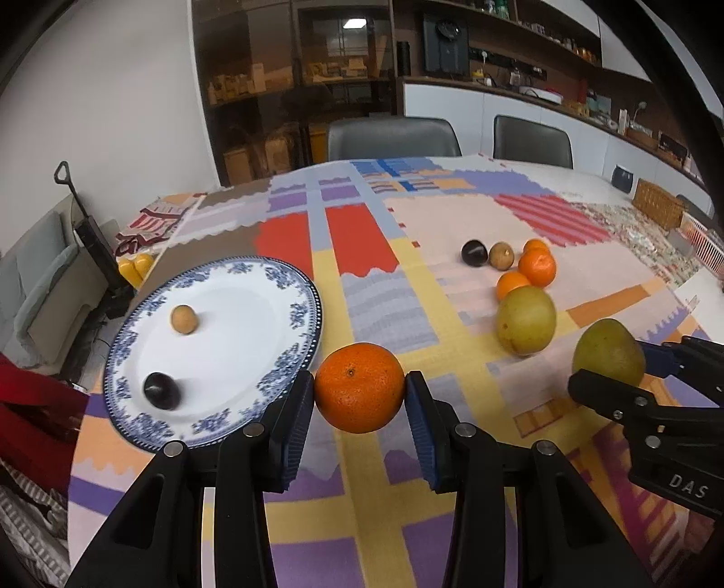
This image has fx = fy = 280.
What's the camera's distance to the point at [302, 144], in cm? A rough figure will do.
106

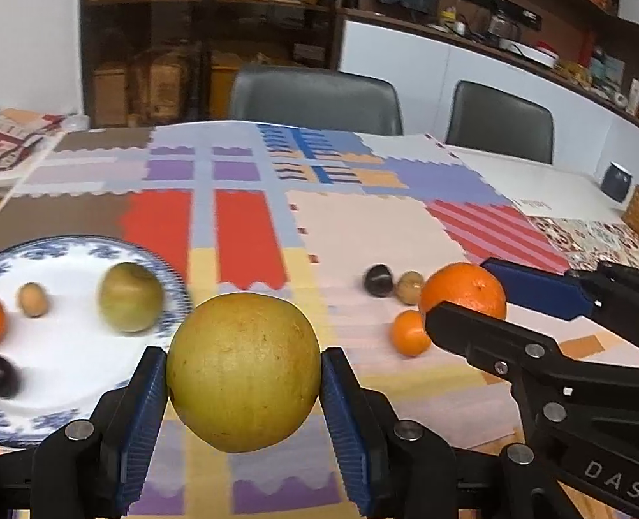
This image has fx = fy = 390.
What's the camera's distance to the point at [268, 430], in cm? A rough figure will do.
10

